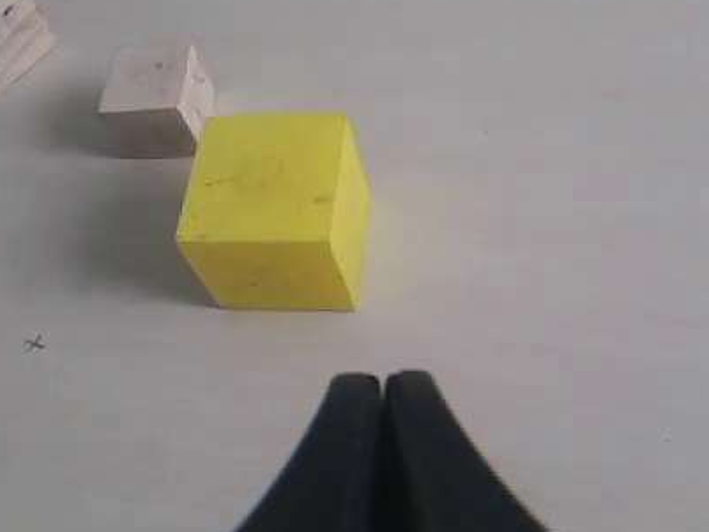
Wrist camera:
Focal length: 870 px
how far in front of the tool tip is the yellow cube, along the approach
I need it in centimetres. Number only.

21.1

Determine whether the yellow cube is positioned to the right of the gripper in the frame. Return a boolean.

false

